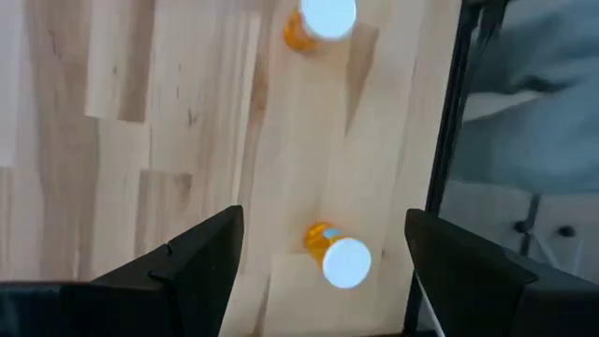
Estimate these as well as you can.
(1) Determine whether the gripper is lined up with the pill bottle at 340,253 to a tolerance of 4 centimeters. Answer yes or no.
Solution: no
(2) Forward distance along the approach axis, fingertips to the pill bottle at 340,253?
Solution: It's 13.0 centimeters.
